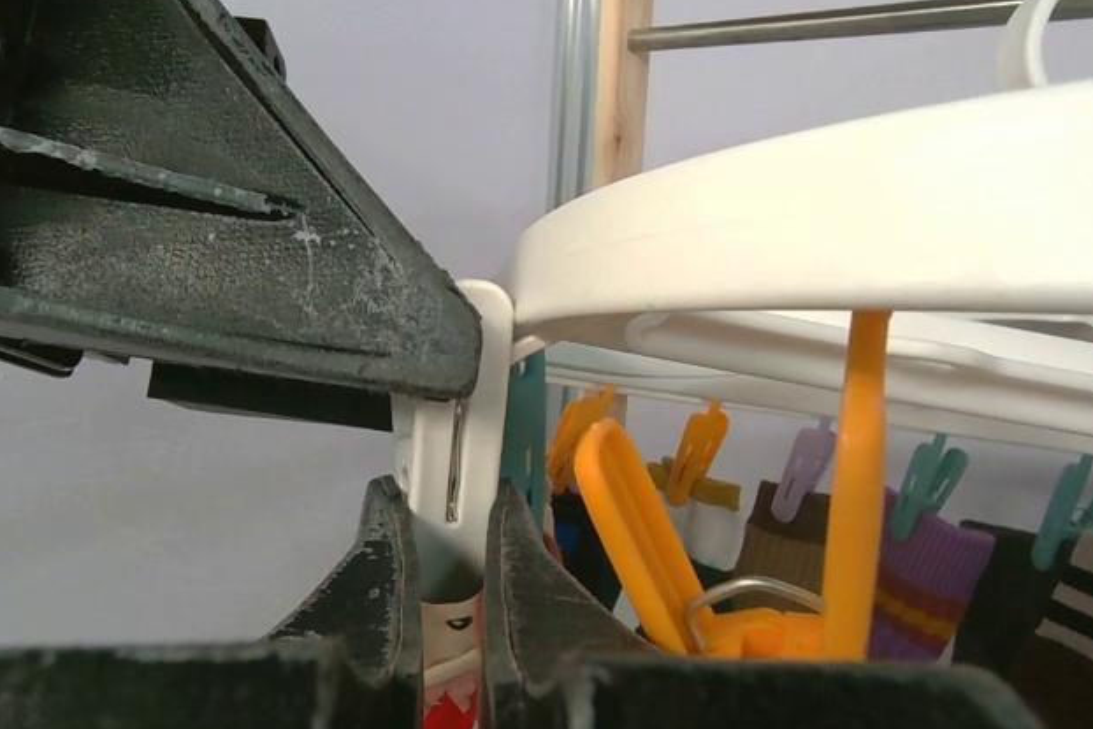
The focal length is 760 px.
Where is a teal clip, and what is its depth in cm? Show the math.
Pixel: (937, 464)
Edges: (894, 536), (946, 449)
Size in the image = sqrt((946 - 894)^2 + (536 - 449)^2) = 101 px
Real size ≈ 5.4 cm
Distance = focal length * real size / size in the image = 760 * 5.4 / 101 = 40.6 cm
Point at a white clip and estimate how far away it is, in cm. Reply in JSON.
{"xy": [450, 433], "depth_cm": 11.9}
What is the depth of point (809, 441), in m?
0.413
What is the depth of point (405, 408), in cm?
12.2
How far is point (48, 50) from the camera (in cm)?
10.8
